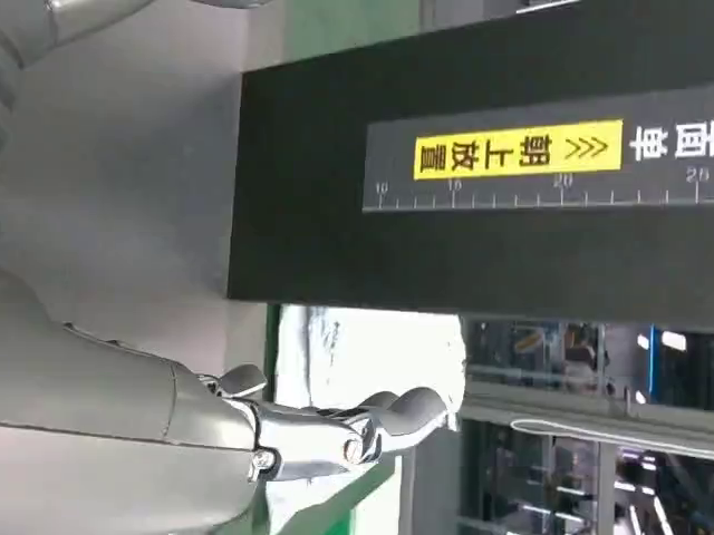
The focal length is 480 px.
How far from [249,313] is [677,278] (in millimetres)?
233

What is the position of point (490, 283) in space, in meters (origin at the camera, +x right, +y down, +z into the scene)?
(0.061, 0.008, 0.229)

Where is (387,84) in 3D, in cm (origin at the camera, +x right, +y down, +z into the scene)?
(1.6, -9.8, 25.9)

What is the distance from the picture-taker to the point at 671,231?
0.201 metres

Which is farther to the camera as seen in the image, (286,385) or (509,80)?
(286,385)

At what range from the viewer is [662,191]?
203 millimetres

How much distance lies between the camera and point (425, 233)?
0.800 ft

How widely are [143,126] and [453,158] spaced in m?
0.157

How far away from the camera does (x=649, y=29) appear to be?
21.0cm

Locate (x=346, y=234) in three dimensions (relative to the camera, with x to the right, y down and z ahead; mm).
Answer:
(-6, -18, 263)

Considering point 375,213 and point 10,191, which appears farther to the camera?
point 375,213

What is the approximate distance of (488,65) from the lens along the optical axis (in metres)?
0.237

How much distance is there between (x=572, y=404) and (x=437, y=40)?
90.50 inches

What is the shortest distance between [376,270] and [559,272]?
86mm

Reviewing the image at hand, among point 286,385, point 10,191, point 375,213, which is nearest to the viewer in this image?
point 10,191

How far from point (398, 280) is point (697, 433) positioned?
222.8cm

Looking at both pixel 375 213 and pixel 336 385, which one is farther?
pixel 336 385

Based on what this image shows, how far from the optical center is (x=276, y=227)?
0.933 ft

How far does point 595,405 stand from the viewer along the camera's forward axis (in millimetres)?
2185

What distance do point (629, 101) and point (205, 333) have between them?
24.3cm

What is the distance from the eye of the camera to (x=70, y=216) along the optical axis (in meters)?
0.202

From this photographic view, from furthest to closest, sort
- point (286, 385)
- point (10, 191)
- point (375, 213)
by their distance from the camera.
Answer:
point (286, 385), point (375, 213), point (10, 191)

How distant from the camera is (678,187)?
20.1cm
